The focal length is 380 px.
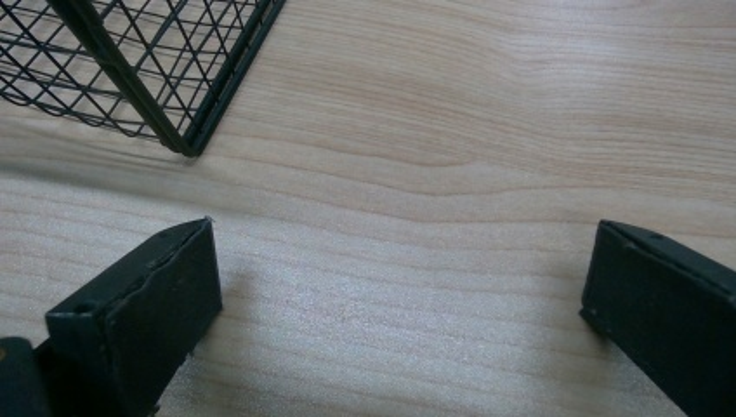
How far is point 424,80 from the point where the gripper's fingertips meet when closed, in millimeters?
55

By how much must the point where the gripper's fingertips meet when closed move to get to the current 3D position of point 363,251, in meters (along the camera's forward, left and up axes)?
(-0.010, 0.010, -0.005)

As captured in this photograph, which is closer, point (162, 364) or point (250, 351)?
point (162, 364)

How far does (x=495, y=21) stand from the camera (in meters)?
0.144

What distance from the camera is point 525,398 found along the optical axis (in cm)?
8.6

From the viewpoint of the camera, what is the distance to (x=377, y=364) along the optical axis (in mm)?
89

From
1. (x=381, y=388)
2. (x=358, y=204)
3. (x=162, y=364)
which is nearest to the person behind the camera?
(x=162, y=364)

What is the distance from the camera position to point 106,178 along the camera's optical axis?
11.3 centimetres

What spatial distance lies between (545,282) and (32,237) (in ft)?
0.462

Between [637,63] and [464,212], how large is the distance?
0.299 ft

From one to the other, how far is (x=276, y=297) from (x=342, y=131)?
56 millimetres

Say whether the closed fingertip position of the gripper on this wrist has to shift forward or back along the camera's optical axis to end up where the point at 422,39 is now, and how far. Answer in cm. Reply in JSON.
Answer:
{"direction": "forward", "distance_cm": 2.8}

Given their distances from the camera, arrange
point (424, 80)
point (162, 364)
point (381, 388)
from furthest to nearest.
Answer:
point (424, 80)
point (381, 388)
point (162, 364)

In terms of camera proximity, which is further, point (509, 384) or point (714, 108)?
point (714, 108)

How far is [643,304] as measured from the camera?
0.069 m

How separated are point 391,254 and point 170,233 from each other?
54 mm

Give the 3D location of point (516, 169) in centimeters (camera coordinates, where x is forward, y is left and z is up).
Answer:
(11.4, -4.5, 1.2)

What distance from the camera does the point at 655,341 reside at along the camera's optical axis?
68mm

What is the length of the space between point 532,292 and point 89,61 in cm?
16.4

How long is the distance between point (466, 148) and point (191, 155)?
0.084 meters

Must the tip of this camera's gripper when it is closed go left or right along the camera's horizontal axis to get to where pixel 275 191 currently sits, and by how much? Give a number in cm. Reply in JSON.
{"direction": "left", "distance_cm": 3.6}

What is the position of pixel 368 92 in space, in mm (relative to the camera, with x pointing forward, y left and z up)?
(128, -1, 39)

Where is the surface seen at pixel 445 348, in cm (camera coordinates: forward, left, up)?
(9.1, -1.9, -3.4)

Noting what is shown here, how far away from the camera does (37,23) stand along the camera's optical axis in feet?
0.472

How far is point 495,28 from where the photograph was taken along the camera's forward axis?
0.467ft

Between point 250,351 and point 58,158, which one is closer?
point 250,351

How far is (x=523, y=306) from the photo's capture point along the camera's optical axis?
3.75 inches
